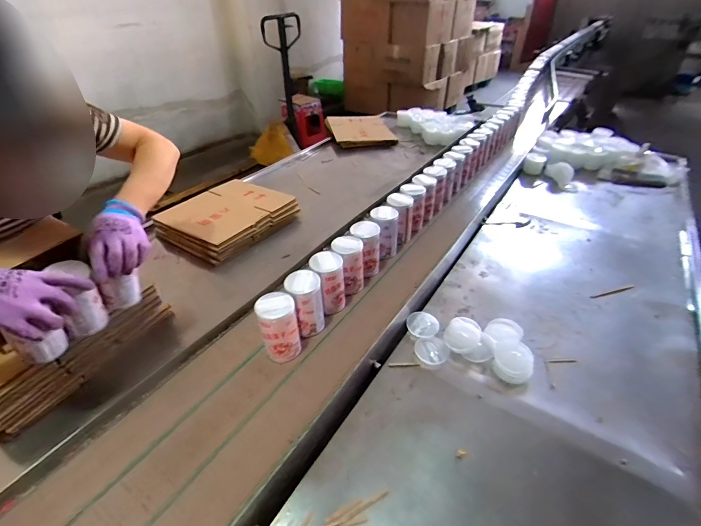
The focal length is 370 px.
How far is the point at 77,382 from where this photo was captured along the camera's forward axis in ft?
2.141

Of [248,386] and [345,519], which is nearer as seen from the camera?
[345,519]

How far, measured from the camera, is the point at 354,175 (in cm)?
137.4

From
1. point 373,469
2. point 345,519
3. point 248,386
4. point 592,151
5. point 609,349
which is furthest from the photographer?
point 592,151

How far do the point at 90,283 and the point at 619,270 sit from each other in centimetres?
107.2

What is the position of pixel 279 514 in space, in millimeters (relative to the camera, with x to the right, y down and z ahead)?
(-95, 336, 492)

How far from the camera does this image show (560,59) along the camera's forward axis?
61.55 inches

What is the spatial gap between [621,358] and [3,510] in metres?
0.966

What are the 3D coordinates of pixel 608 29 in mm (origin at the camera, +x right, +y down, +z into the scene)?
(1133, -1023, 1617)

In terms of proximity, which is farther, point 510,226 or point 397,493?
point 510,226

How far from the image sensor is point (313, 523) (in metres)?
0.492

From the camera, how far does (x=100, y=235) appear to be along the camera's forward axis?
0.579 metres

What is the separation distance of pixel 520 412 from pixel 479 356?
12.4cm

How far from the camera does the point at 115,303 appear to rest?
636 mm

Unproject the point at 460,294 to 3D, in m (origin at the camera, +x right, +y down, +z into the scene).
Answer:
(0.249, 0.071, 0.829)

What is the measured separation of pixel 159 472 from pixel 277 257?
0.548 m

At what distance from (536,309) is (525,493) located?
0.379 m

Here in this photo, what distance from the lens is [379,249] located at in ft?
2.737

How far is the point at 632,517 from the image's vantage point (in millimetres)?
471

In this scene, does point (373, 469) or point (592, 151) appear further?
point (592, 151)

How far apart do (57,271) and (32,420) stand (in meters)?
0.263

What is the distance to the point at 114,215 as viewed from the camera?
0.612 metres

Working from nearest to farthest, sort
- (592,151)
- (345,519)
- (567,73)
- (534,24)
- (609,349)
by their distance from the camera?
(345,519)
(609,349)
(592,151)
(567,73)
(534,24)
